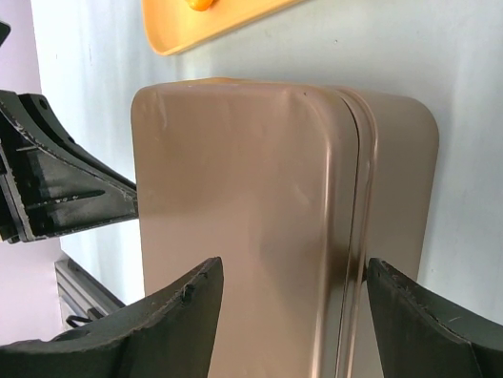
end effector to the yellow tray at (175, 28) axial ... 228 mm
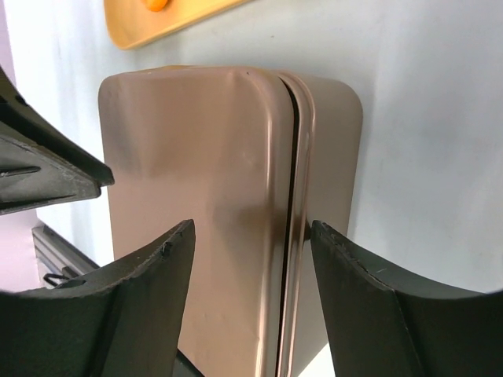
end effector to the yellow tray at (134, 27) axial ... 221 mm
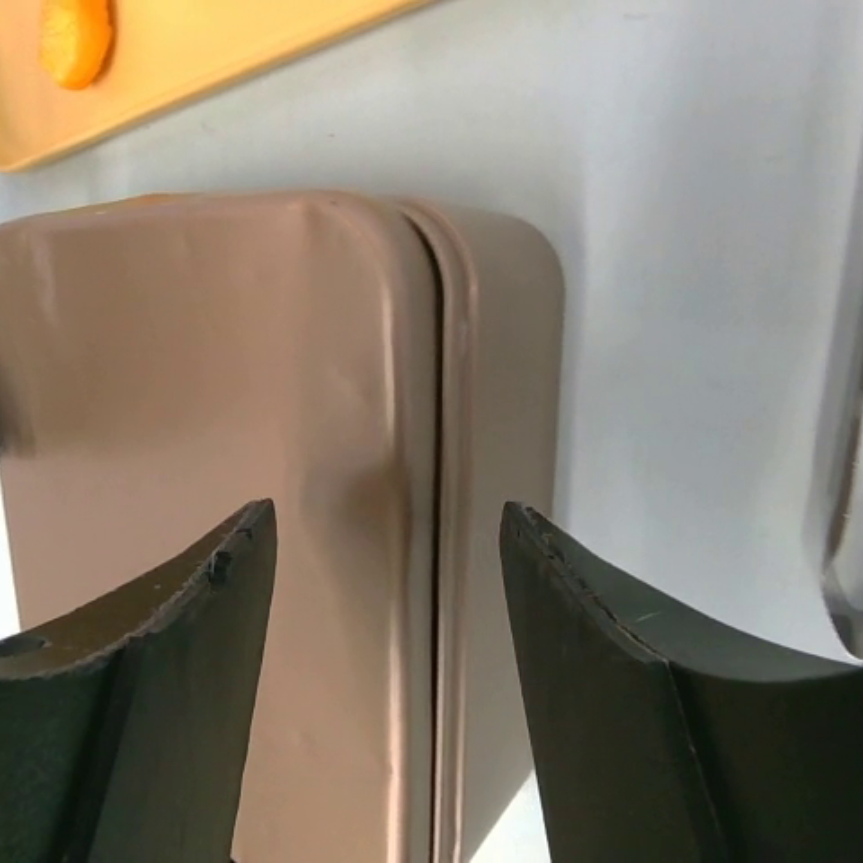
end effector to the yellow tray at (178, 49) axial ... 178 mm
